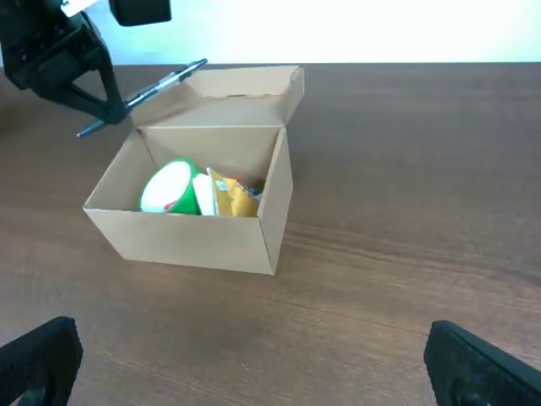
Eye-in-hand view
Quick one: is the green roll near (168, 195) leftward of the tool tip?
yes

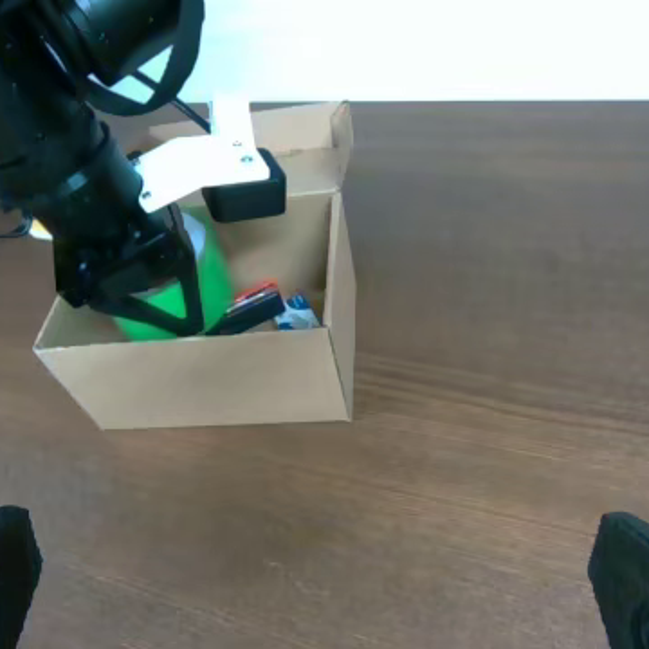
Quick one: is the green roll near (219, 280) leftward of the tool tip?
yes

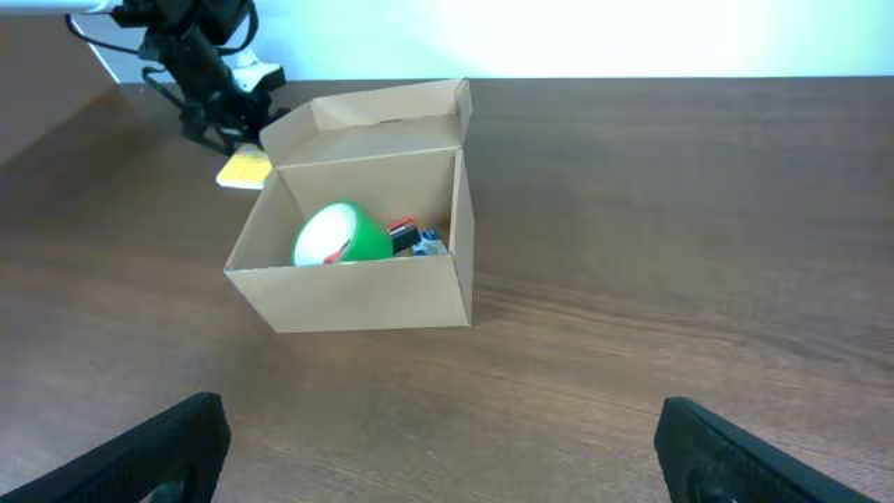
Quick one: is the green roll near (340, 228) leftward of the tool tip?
yes

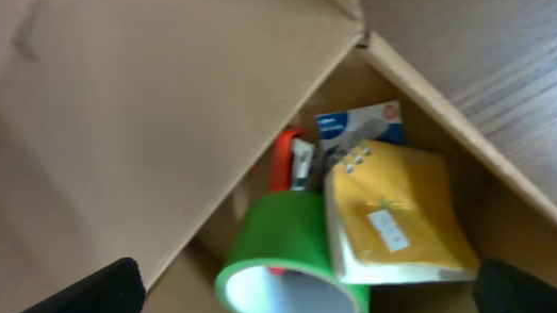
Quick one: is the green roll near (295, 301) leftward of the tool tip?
yes

